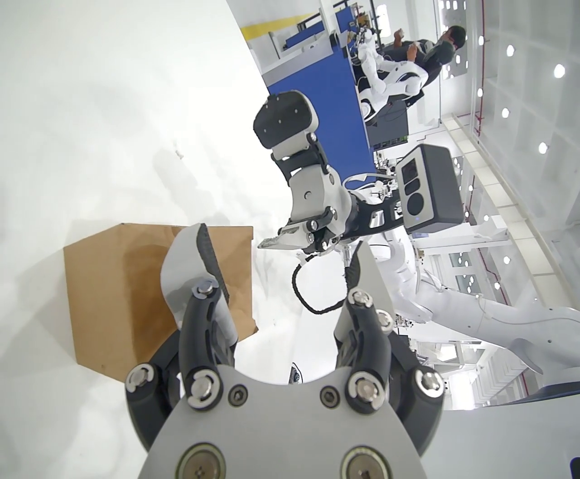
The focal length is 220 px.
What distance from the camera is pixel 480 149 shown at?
5092mm

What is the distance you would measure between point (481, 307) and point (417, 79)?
208.9 centimetres

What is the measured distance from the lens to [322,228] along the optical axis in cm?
21.0

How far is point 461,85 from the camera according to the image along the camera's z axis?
5009 mm

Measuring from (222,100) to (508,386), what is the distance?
6.986 m

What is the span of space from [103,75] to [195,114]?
10.0 centimetres

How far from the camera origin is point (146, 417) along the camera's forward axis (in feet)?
0.198

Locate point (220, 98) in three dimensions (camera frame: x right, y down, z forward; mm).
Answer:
(-87, -206, 297)

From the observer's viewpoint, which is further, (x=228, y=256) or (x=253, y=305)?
(x=253, y=305)

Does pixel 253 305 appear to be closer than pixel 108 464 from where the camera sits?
No

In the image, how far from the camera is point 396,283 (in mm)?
352

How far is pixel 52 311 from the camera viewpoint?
12.7cm

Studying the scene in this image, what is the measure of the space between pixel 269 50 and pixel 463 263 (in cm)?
653.0

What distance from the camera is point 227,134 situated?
302mm

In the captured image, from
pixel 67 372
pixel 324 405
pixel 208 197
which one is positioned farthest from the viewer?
pixel 208 197

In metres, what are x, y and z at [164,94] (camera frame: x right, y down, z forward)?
(-0.124, -0.159, 0.218)

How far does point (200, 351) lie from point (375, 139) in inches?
231.44

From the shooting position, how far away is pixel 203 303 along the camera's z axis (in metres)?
0.079

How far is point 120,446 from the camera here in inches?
5.79

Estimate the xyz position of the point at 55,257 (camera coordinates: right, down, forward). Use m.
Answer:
(-0.149, 0.008, 0.133)

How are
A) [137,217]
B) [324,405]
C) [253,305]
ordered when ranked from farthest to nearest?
[253,305], [137,217], [324,405]

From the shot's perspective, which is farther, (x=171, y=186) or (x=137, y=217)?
(x=171, y=186)

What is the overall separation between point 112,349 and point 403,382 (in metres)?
0.145
